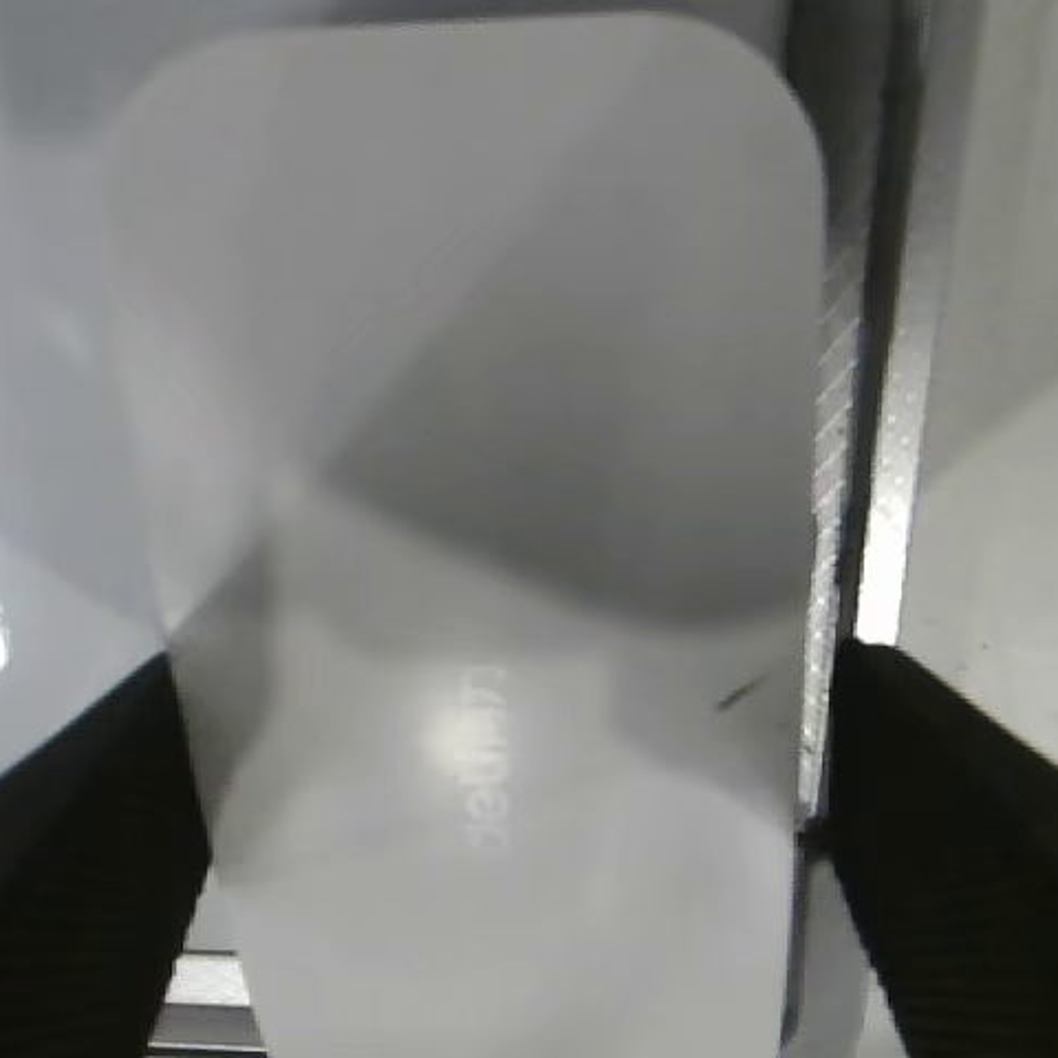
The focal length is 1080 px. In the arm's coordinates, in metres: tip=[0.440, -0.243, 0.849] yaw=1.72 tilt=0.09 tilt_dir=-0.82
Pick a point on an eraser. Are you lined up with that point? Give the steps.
Eraser: pixel (481, 552)
Where the gripper would land: (519, 715)
Offset right in the picture ≈ -0.003 m
Offset up in the picture ≈ 0.025 m
Picture right, in the arm's axes = (cos(yaw), sin(yaw)) = (cos(1.72), sin(1.72)) = (-0.149, 0.989)
Picture up, in the arm's axes = (-sin(yaw), cos(yaw)) = (-0.989, -0.149)
Move = offset right × picture right + offset up × picture up = -0.003 × (-0.149, 0.989) + 0.025 × (-0.989, -0.149) = (-0.024, -0.007) m
New position = tip + move = (0.440, -0.243) + (-0.024, -0.007) = (0.416, -0.250) m
Distance to move = √((-0.024)² + (-0.007)²) = 0.025 m
Lined up (within 0.02 m)? 0.025 ≥ 0.02, so no
